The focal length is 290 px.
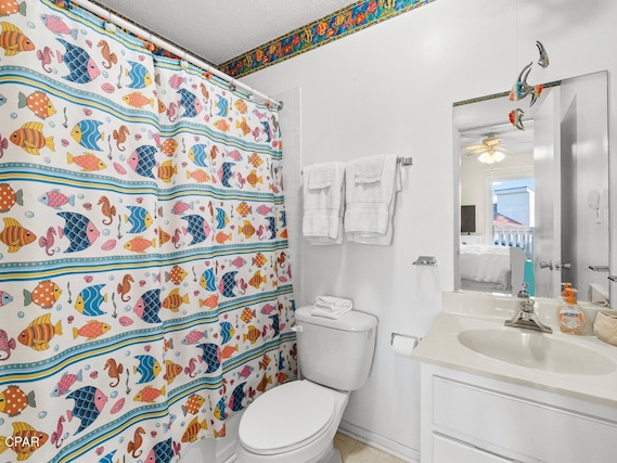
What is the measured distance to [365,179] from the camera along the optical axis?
4.91 feet

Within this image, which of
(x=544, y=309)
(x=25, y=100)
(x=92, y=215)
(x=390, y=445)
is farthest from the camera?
(x=390, y=445)

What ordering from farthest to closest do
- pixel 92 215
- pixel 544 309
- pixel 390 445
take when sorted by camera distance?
pixel 390 445, pixel 544 309, pixel 92 215

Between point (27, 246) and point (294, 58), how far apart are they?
1.70 metres

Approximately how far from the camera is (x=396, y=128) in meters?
1.51

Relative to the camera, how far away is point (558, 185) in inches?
47.8

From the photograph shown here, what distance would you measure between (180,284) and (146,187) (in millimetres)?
436

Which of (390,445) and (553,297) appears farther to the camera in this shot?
(390,445)

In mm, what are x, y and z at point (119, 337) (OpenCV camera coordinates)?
(-693, 390, 1070)

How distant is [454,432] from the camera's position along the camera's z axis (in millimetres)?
941

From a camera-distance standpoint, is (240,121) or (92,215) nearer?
(92,215)

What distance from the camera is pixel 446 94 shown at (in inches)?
54.5

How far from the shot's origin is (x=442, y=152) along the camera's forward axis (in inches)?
55.2

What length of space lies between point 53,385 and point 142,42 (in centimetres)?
129

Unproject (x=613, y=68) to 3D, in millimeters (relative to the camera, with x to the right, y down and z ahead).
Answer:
(1133, -605, 1085)

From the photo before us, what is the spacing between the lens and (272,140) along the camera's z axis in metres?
1.86

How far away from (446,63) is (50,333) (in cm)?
188

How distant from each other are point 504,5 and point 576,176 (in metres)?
0.79

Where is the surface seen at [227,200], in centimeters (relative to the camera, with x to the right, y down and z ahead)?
(-43, -17, 156)

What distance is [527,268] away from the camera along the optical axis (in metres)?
1.28

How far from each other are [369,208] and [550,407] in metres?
0.98

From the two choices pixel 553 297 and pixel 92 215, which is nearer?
pixel 92 215

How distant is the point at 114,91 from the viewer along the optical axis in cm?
108
